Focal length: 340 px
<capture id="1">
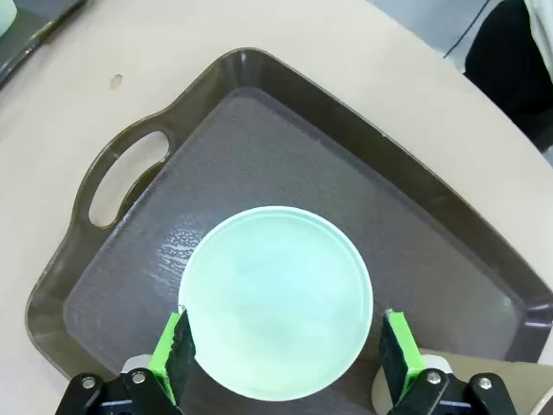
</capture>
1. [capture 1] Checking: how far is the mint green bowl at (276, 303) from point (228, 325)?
0.030 meters
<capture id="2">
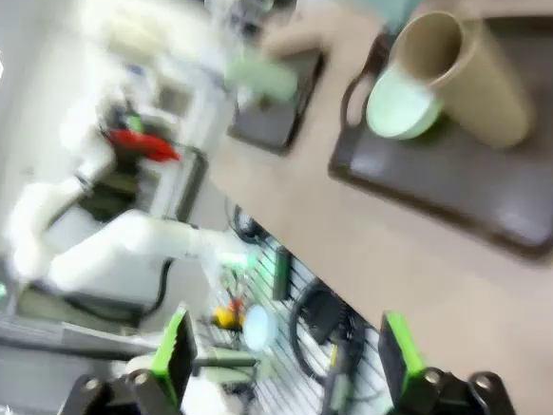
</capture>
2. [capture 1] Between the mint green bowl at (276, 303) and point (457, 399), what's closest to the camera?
point (457, 399)
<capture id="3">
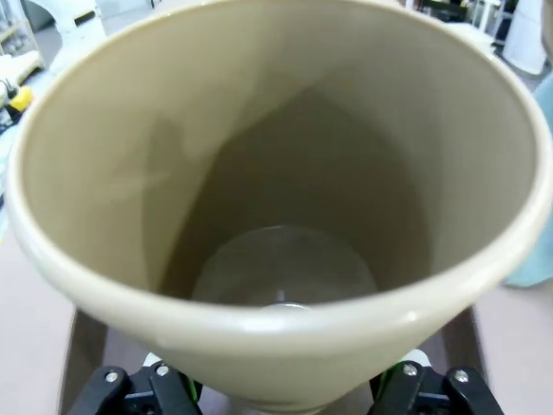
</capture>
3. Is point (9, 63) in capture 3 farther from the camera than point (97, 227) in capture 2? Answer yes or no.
no
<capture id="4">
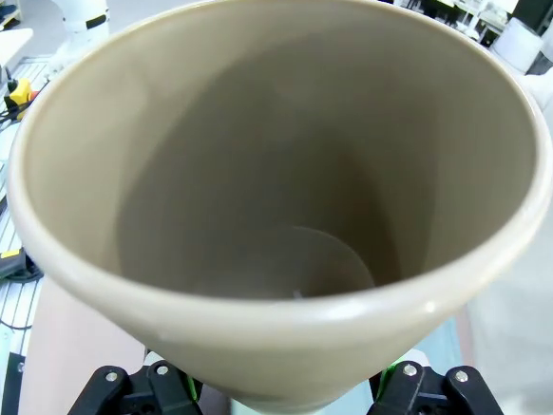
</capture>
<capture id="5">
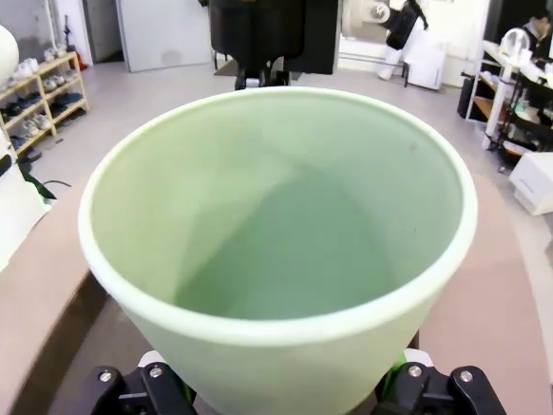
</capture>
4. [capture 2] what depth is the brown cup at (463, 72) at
0.236 meters
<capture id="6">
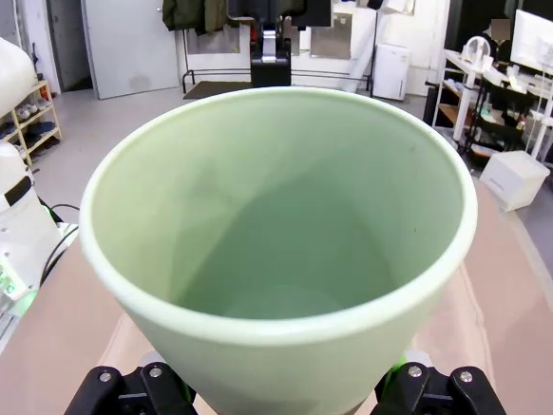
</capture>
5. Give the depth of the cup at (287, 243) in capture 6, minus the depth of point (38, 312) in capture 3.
-0.105 meters
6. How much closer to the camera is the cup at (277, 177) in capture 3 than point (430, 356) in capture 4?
0.250 meters
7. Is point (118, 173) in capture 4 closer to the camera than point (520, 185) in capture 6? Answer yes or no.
yes
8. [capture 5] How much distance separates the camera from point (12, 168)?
0.441 meters
